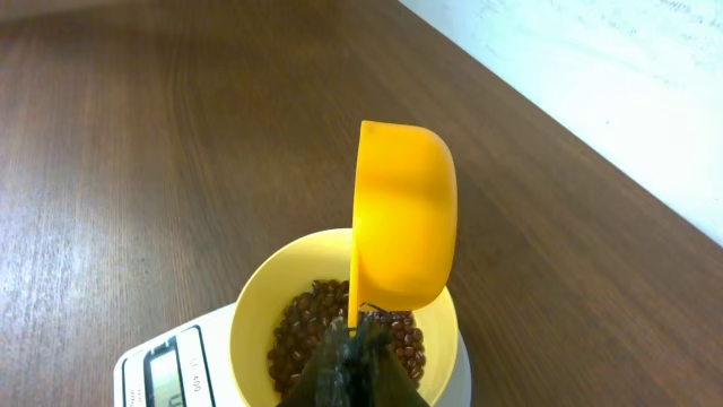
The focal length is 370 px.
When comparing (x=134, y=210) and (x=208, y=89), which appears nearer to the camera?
(x=134, y=210)

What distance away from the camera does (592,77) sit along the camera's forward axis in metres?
0.376

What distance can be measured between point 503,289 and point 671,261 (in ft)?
0.493

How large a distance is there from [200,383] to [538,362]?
0.754 ft

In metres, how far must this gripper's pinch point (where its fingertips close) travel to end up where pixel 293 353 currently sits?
0.143

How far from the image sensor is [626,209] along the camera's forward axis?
13.58 inches

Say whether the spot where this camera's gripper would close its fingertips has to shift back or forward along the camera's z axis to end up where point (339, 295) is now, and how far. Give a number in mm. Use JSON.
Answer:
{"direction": "forward", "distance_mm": 148}

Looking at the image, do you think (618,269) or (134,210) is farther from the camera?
(134,210)

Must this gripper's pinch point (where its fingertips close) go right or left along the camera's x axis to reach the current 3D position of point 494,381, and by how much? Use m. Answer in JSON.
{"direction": "right", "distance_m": 0.093}

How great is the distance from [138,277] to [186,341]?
96 mm

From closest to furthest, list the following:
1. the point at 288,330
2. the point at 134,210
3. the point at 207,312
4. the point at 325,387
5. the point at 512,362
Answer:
the point at 325,387 → the point at 288,330 → the point at 512,362 → the point at 207,312 → the point at 134,210

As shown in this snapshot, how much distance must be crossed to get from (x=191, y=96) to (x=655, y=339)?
0.550 metres

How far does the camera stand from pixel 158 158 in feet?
1.339

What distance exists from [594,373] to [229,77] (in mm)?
528

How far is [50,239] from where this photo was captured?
13.39 inches

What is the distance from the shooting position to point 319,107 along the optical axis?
1.522 feet

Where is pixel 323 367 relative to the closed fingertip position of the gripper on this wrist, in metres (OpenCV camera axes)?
(-0.006, -0.005, -0.028)

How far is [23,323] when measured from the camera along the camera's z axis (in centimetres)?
28.7

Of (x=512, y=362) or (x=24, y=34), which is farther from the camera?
(x=24, y=34)

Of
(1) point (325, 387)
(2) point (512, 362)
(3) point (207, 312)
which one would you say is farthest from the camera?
(3) point (207, 312)

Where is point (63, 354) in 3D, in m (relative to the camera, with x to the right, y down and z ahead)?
(-0.219, 0.112, 0.270)

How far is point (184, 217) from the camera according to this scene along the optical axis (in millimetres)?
352

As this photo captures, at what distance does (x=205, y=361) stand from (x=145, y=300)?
0.094m

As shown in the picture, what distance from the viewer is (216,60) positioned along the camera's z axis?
21.70 inches

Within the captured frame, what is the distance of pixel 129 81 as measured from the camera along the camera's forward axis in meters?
0.519

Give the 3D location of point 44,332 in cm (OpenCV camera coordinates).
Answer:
(-24.3, 10.1, 28.1)

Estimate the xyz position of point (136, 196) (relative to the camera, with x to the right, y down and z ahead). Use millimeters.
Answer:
(-227, -7, 373)
